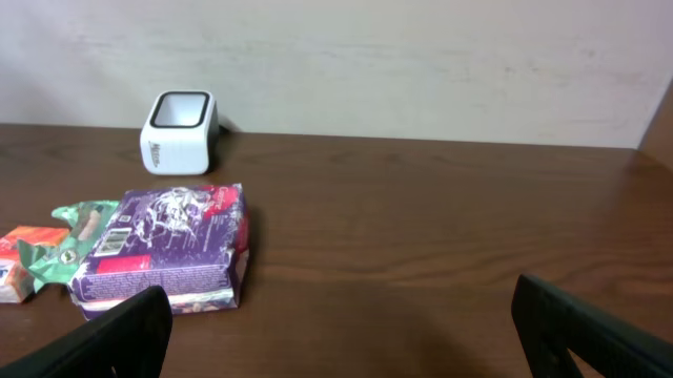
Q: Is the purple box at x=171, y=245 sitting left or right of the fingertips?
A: left
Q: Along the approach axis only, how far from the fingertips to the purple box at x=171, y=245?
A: approx. 15.3 centimetres
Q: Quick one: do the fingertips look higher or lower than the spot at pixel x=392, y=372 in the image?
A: higher
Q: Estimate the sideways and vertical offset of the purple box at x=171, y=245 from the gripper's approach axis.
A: 12.9 centimetres left, 8.2 centimetres down
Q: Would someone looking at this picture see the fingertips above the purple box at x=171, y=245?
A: no
